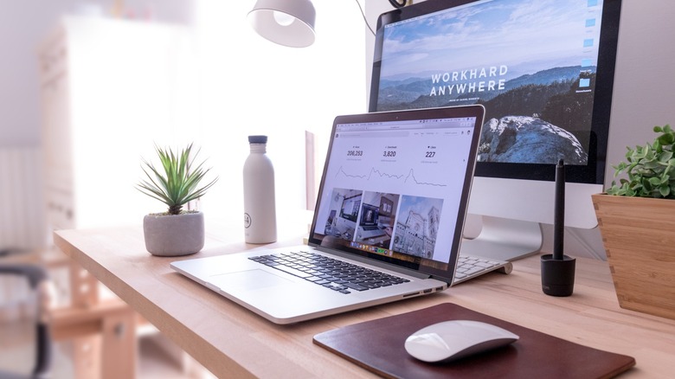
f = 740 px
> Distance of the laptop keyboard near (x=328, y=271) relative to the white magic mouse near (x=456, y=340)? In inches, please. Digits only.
11.1
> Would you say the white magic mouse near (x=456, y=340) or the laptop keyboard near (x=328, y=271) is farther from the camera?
laptop keyboard
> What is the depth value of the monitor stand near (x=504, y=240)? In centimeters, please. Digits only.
111.8
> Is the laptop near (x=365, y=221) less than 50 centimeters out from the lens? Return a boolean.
false
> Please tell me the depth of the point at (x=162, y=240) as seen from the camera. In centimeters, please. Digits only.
109.4
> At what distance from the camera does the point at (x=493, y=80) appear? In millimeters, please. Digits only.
1058
